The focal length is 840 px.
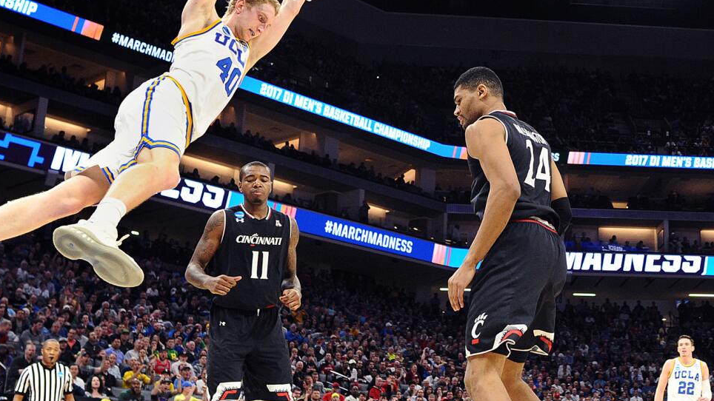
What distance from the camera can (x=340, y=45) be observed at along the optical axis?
41.8 meters

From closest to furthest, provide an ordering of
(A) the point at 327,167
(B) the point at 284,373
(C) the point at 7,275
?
(B) the point at 284,373 → (C) the point at 7,275 → (A) the point at 327,167

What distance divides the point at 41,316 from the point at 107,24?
15687mm

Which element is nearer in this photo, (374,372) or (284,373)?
(284,373)

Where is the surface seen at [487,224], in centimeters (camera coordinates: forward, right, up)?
(448, 70, -13)

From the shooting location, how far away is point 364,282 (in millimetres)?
37305

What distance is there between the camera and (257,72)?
108 feet

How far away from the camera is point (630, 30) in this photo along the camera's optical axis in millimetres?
43188

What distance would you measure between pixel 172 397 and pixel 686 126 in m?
33.4

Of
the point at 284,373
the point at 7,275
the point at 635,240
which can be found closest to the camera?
the point at 284,373

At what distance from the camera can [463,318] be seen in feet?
121

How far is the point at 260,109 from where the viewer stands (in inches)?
1381

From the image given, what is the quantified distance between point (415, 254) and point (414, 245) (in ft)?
1.22

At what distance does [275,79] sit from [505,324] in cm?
3002

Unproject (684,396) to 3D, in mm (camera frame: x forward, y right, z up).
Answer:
(10534, 4125, -2480)

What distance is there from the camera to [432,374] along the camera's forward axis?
25.5 metres

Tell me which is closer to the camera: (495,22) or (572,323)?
(572,323)

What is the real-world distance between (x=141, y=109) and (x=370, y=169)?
34.2m

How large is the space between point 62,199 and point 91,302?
54.4ft

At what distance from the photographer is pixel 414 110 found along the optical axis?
3919cm

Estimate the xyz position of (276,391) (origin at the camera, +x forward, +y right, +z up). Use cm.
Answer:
(632, -60, -143)

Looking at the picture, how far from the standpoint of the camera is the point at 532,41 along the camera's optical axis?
43.2 metres

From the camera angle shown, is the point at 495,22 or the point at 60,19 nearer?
the point at 60,19
